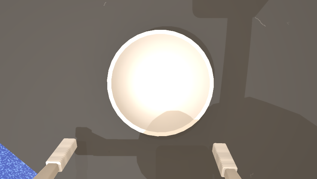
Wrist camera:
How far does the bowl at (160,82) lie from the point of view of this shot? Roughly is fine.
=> Approximately 16 centimetres
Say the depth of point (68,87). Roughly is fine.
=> Approximately 16 centimetres
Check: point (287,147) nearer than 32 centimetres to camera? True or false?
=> True
